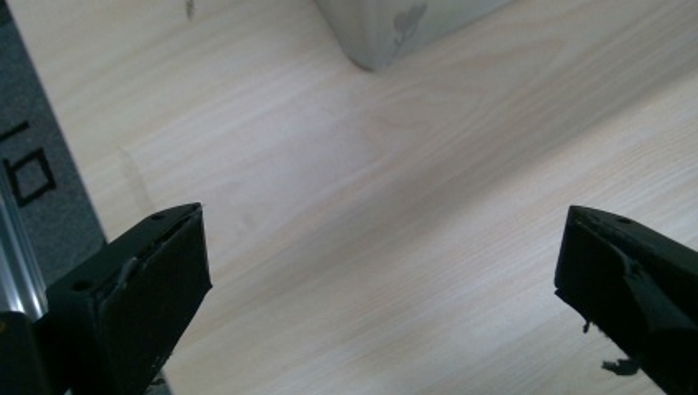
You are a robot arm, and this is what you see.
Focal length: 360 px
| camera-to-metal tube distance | 884 millimeters |
